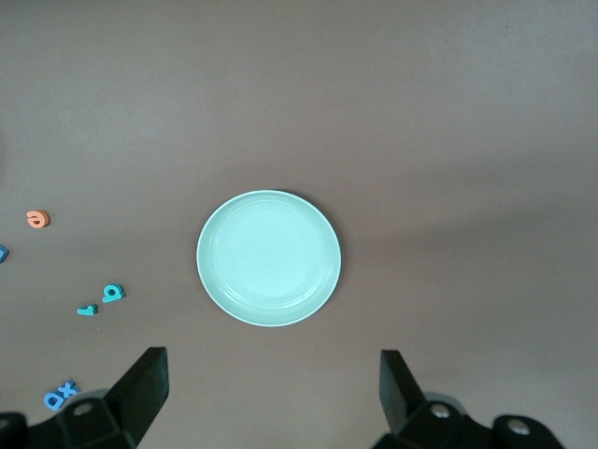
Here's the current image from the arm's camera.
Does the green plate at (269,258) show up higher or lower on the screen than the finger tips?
higher
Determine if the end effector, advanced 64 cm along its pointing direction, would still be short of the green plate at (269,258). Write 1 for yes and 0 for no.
0
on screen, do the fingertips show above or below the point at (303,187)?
below
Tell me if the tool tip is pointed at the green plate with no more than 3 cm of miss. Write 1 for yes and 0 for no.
0
